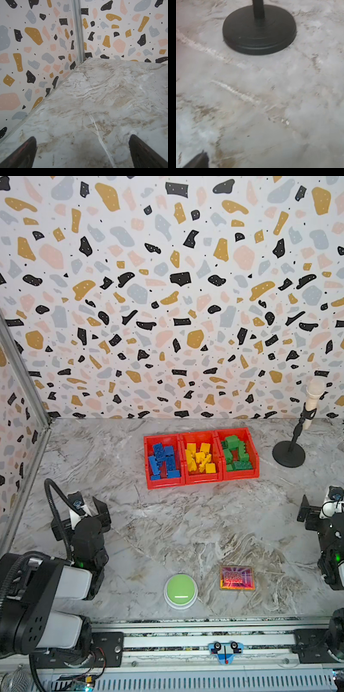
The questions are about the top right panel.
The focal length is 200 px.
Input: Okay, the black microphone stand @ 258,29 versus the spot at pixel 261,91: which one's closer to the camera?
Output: the spot at pixel 261,91
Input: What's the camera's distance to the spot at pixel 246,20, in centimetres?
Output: Roughly 30.4 centimetres.
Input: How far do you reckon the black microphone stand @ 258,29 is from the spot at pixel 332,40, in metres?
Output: Somewhere around 0.115 metres.
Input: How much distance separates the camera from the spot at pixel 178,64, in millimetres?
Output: It's about 283 millimetres away.
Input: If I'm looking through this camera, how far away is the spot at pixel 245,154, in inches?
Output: I'd estimate 7.8 inches.
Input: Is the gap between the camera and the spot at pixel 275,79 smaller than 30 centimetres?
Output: Yes
